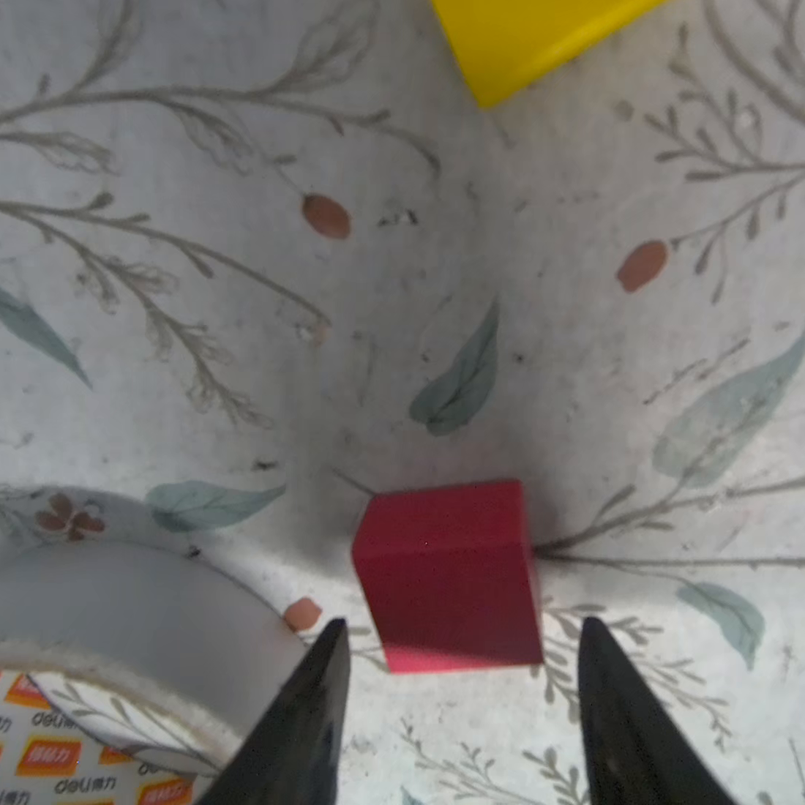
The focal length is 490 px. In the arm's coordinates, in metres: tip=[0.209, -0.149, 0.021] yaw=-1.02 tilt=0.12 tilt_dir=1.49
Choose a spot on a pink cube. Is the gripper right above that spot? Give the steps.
Pink cube: at (446, 573)
Spot straight below the gripper: (458, 652)
Offset right in the picture ~ -0.001 m
Offset up in the picture ~ 0.021 m
Picture right, in the arm's axes = (cos(yaw), sin(yaw)) = (cos(-1.02), sin(-1.02)) = (0.523, -0.852)
Picture up, in the arm's axes = (-sin(yaw), cos(yaw)) = (0.852, 0.523)
Move = offset right * picture right + offset up * picture up = -0.001 * (0.523, -0.852) + 0.021 * (0.852, 0.523) = (0.017, 0.012) m
Goal = tip + move = (0.209, -0.149) + (0.017, 0.012) = (0.226, -0.137) m
Distance to move = sqrt(0.017**2 + 0.012**2) = 0.021 m
Lined up (within 0.02 m)? 0.021 >= 0.02, so no
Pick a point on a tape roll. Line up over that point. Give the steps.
Tape roll: at (62, 650)
Spot straight below the gripper: (458, 652)
Offset right in the picture ~ -0.071 m
Offset up in the picture ~ 0.004 m
Picture right, in the arm's axes = (cos(yaw), sin(yaw)) = (cos(-1.02), sin(-1.02)) = (0.523, -0.852)
Picture up, in the arm's axes = (-sin(yaw), cos(yaw)) = (0.852, 0.523)
Move = offset right * picture right + offset up * picture up = -0.071 * (0.523, -0.852) + 0.004 * (0.852, 0.523) = (-0.034, 0.063) m
Goal = tip + move = (0.209, -0.149) + (-0.034, 0.063) = (0.175, -0.086) m
Distance to move = sqrt((-0.034)**2 + 0.063**2) = 0.072 m
Already lined up (within 0.02 m)? 0.072 >= 0.02, so no
